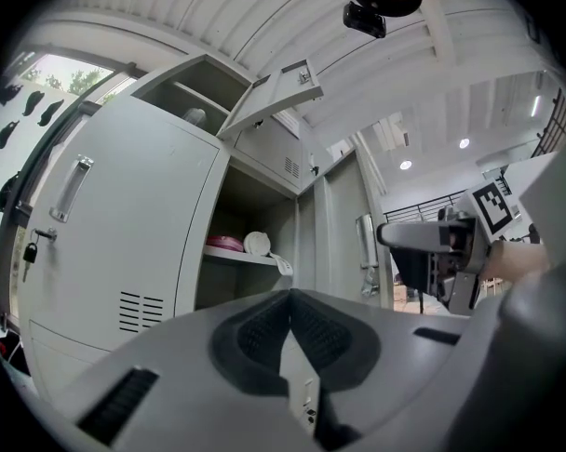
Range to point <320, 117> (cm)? 143.3 cm.
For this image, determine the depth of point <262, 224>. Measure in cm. 56.1 cm.
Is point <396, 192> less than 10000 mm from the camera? Yes.
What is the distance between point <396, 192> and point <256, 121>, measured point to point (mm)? 7335 mm.
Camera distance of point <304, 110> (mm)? 1366 mm.
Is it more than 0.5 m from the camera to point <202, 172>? No.
